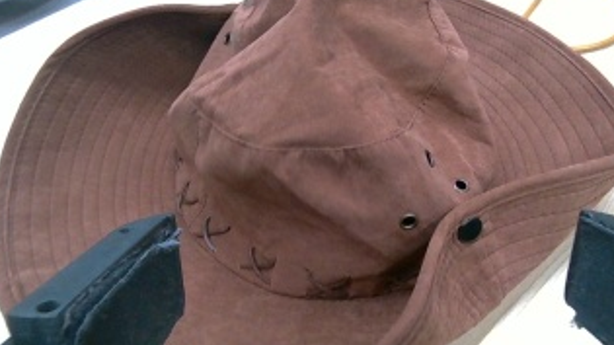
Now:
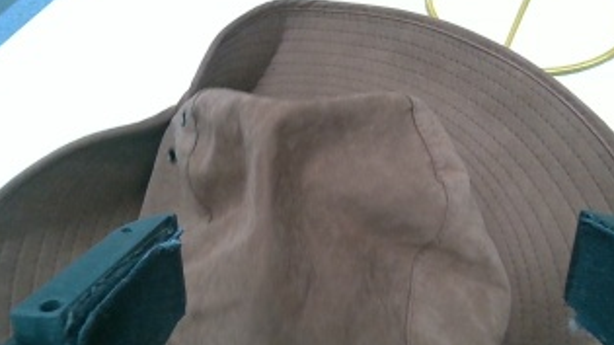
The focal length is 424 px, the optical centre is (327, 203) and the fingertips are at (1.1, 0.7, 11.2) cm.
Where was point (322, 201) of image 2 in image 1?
[346, 29]
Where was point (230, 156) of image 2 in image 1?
[282, 1]
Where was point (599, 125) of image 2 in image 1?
[584, 64]
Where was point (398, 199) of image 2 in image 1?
[408, 42]
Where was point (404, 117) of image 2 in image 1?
[421, 6]
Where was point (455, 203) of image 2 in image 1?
[454, 57]
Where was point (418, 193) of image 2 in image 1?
[424, 43]
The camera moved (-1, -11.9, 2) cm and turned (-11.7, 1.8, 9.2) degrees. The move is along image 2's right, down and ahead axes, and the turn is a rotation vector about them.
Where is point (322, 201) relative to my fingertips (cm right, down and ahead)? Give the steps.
In image 1: (346, 29)
Lens distortion: small
Corrected for the turn = (346, 29) rotated by (11.7, -1.8, -9.2) degrees = (295, -83)
Shift in y = -83 - 201 = -284 px
Pixels from centre = -83 - 203 = -286 px
Depth = (focal length * move down - pixels from centre * move ahead) / shift = (424 * (-11.9) - (-286) * 2) / (-284) = (-5045.6 - (-572)) / (-284) = -4473.6 / (-284) = 15.8 cm
Right of the camera = (x - centre x) * depth / focal length = (322 - 327) * 15.8 / 424 = -0.2 cm
Down from the camera = (y - centre y) * depth / focal length = (201 - 203) * 15.8 / 424 = -0.1 cm
Offset = (right, down, depth) - fingertips = (-0.2, -0.1, 15.8) - (1.1, 0.7, 11.2) = (-1.3, -0.8, 4.6) cm
Between the fingers? no
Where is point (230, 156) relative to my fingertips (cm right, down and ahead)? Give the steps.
In image 1: (282, 1)
Lens distortion: small
Corrected for the turn = (282, 1) rotated by (11.7, -1.8, -9.2) degrees = (218, -107)
Shift in y = -107 - 156 = -263 px
Pixels from centre = -107 - 203 = -310 px
Depth = (focal length * move down - pixels from centre * move ahead) / shift = (424 * (-11.9) - (-310) * 2) / (-263) = (-5045.6 - (-620)) / (-263) = -4425.6 / (-263) = 16.8 cm
Right of the camera = (x - centre x) * depth / focal length = (230 - 327) * 16.8 / 424 = -3.8 cm
Down from the camera = (y - centre y) * depth / focal length = (156 - 203) * 16.8 / 424 = -1.9 cm
Offset = (right, down, depth) - fingertips = (-3.8, -1.9, 16.8) - (1.1, 0.7, 11.2) = (-4.9, -2.6, 5.6) cm
Between the fingers? no
